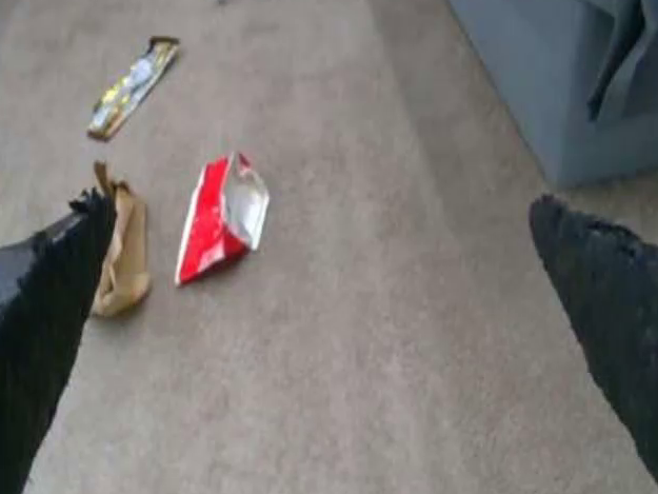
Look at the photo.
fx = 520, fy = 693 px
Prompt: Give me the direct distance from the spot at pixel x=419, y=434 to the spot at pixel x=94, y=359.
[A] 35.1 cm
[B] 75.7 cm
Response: [A] 35.1 cm

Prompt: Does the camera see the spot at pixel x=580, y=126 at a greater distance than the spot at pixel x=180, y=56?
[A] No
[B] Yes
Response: [A] No

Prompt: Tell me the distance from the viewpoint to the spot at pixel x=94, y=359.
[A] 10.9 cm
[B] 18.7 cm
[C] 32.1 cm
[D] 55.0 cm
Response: [D] 55.0 cm

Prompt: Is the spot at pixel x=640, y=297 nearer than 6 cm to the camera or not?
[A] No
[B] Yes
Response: [A] No

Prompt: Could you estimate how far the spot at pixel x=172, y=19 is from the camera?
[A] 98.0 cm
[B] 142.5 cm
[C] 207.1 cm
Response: [A] 98.0 cm

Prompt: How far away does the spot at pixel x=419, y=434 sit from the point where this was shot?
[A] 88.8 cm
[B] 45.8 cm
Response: [B] 45.8 cm

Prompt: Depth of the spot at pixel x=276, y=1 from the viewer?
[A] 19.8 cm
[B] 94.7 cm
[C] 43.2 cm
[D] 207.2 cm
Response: [B] 94.7 cm

